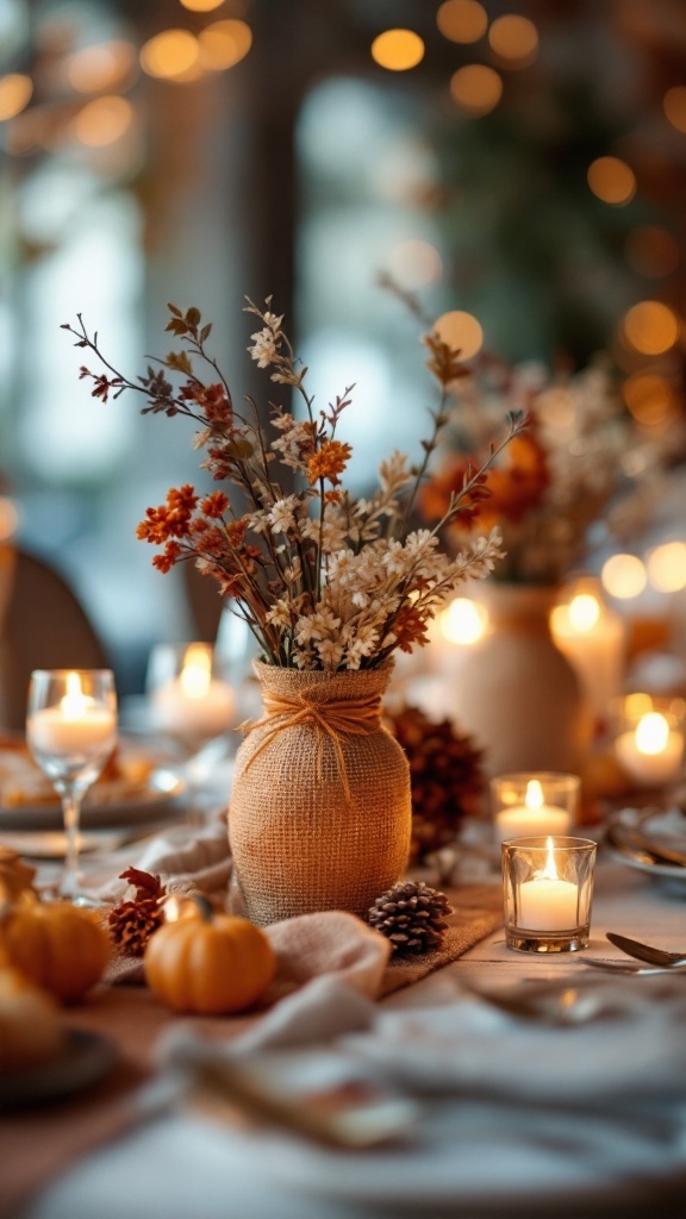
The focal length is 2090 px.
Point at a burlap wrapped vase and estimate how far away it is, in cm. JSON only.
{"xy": [319, 798], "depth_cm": 127.8}
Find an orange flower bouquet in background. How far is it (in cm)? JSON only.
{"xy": [548, 468], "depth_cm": 187.0}
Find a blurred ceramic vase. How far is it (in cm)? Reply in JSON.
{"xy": [522, 688], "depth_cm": 178.5}
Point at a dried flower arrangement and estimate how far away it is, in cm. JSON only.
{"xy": [304, 506], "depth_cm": 128.0}
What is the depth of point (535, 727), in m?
1.78
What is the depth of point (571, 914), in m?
1.30
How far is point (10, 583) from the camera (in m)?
2.44
